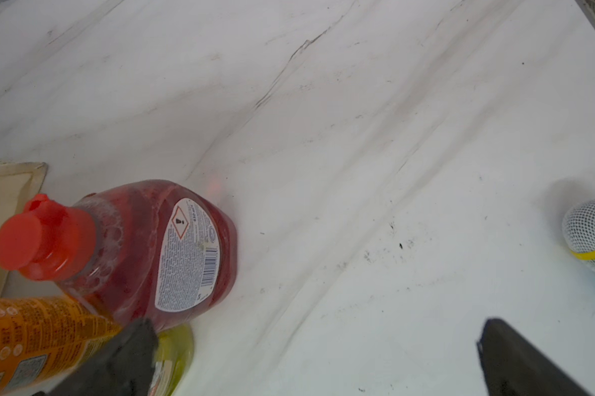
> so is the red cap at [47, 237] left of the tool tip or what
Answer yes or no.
Yes
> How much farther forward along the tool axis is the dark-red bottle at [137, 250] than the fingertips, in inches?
2.9 inches in the pointing direction.
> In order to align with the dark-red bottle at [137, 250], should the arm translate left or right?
Left, that's it.
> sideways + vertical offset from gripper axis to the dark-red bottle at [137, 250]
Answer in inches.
The gripper should go 3.7 inches to the left and 1.4 inches down.
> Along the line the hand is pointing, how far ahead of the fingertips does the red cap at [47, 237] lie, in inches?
1.6 inches in the pointing direction.
